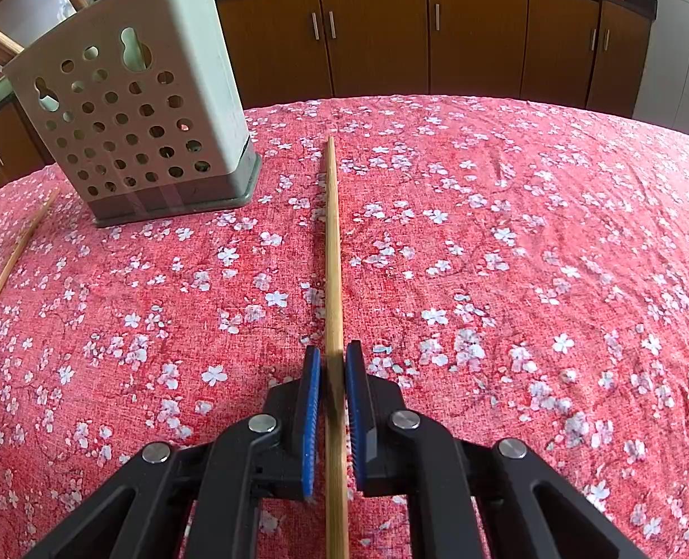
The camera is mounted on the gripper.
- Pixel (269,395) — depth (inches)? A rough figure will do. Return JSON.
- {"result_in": 4}
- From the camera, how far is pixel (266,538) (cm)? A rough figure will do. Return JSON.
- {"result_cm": 9}
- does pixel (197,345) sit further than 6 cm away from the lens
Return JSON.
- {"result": true}
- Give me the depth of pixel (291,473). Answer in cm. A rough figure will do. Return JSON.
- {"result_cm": 7}
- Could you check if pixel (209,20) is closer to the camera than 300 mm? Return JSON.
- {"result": true}
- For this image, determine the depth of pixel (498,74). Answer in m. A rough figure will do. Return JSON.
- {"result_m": 1.12}
